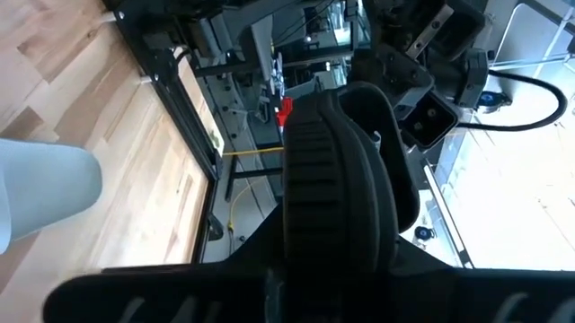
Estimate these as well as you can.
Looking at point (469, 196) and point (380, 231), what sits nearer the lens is point (380, 231).
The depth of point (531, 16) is 9.0 feet.
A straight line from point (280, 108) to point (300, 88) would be 4.2 feet long.
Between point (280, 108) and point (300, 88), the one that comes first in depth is point (280, 108).
